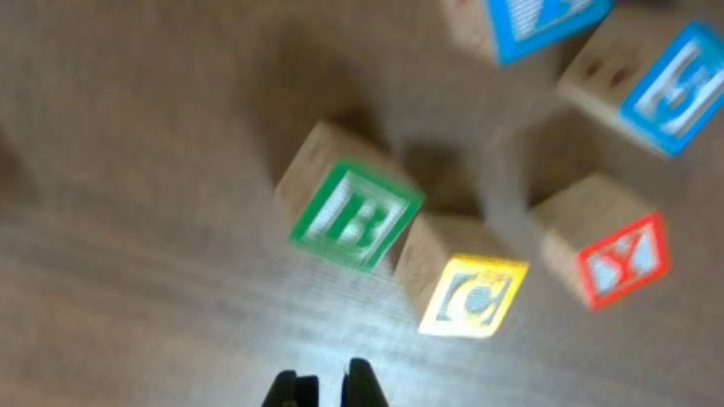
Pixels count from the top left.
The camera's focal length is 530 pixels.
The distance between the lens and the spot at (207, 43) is 5.9 in.
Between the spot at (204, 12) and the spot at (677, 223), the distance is 8.0 in.
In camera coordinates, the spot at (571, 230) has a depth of 7.5 in.
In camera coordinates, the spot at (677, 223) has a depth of 9.1 in.
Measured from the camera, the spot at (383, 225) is 6.2 in away.
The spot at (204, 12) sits 5.7 in from the camera.
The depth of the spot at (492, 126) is 7.4 in.
